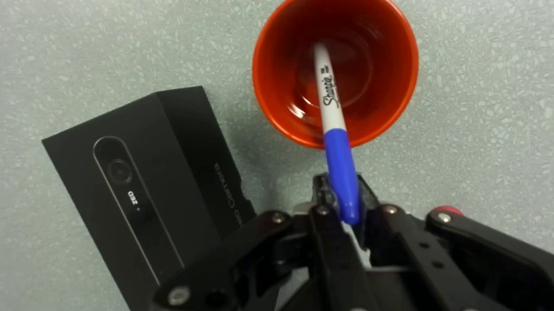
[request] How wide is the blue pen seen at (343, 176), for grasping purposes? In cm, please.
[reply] It measures about 1.2 centimetres.
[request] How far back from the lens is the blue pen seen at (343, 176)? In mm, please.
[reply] Maybe 151 millimetres.
